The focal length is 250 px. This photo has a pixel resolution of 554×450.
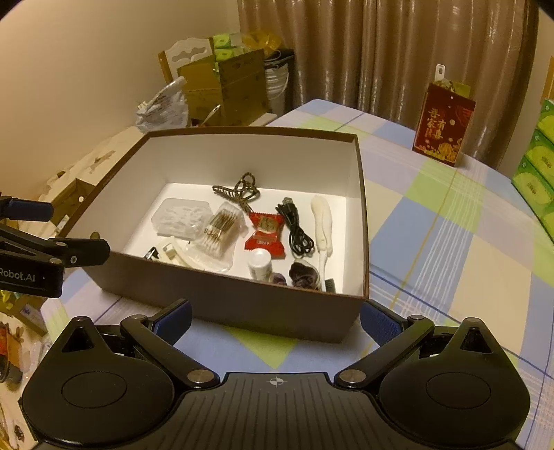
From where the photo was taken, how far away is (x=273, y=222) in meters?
0.347

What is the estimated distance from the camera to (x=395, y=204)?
1.283 feet

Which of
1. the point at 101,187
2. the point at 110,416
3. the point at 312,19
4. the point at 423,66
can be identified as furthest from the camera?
the point at 312,19

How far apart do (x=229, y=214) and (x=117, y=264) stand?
0.166 metres

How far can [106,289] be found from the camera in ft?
1.001

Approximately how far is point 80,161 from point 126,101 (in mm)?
466

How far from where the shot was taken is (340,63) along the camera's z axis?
121.0 centimetres

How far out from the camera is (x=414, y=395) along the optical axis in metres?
0.046

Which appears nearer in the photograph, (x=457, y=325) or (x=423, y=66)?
(x=457, y=325)

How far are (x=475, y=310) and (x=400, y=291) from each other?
121 millimetres

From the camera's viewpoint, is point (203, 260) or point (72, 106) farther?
point (72, 106)

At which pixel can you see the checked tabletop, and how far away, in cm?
[450,242], 33.5 cm

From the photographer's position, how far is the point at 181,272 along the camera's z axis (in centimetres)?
20.1

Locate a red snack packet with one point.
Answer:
(265, 231)

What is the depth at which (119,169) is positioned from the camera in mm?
324

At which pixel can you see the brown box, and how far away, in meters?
(242, 305), 0.222 meters

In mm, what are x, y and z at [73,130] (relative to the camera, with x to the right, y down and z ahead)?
(-1182, -639, 1071)

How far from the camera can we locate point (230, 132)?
0.355m

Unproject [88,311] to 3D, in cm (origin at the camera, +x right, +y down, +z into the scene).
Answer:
(-26.8, 10.3, 28.9)

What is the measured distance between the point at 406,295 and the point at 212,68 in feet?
3.645
